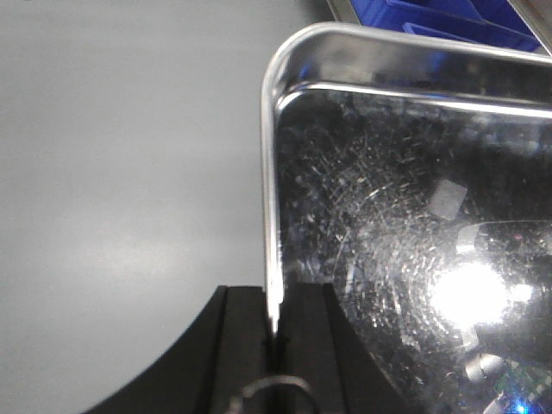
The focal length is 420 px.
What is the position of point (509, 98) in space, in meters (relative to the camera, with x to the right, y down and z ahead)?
(0.111, -0.040, 0.196)

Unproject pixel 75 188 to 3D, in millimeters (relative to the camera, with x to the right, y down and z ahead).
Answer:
(-509, 6, 1144)

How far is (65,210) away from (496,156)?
1.139 metres

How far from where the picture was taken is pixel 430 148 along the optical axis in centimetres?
17.3

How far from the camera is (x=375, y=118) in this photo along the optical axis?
0.169 metres

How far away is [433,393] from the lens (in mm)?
149

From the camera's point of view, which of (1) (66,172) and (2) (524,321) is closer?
(2) (524,321)

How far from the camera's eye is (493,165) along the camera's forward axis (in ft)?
0.595

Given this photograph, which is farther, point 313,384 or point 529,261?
point 529,261

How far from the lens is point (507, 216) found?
178mm

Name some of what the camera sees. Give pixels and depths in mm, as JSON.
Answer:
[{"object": "silver tray", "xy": [414, 216], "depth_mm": 164}]

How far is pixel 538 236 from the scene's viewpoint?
18.2 centimetres

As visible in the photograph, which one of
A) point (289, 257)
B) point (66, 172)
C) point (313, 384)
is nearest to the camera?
point (313, 384)

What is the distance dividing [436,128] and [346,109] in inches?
1.60

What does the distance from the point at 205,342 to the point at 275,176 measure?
0.070 meters

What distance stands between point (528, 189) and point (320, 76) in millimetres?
107

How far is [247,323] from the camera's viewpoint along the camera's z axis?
0.095 meters

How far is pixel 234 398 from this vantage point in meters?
0.075
